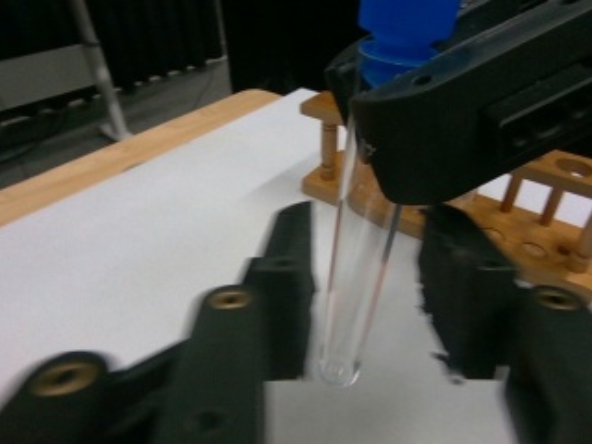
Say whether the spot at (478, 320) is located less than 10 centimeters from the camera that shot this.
yes
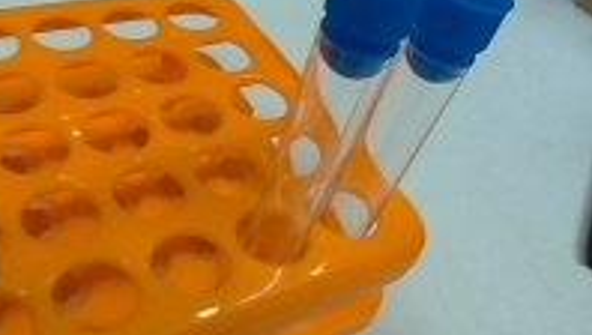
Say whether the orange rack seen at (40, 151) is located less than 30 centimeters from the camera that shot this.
yes
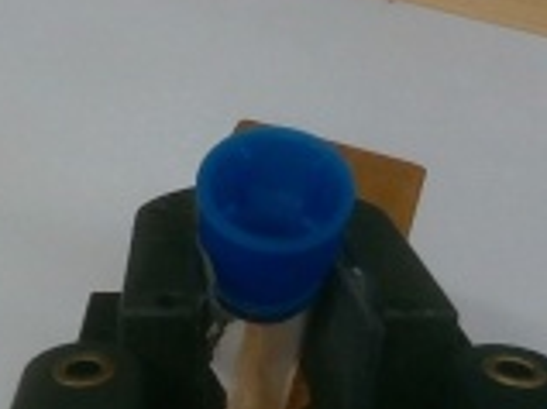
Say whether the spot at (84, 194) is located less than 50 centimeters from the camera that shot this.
yes
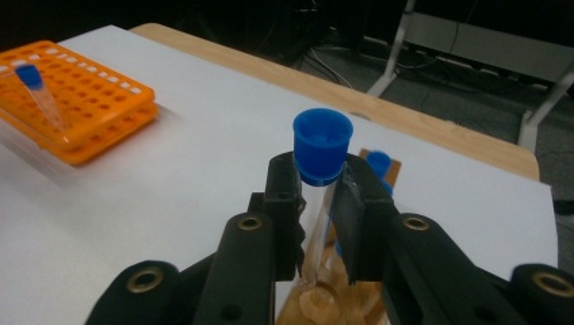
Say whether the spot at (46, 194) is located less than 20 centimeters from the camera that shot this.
no
